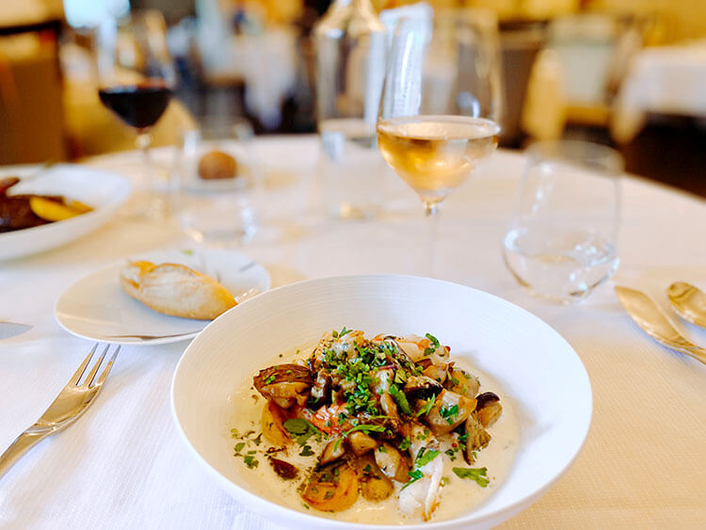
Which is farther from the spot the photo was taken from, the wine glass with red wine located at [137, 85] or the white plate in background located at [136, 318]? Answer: wine glass with red wine
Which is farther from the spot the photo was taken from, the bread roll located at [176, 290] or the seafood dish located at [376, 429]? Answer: bread roll
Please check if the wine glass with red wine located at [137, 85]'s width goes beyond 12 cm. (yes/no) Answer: No
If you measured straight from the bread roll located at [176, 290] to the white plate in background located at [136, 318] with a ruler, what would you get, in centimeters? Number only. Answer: 3.5
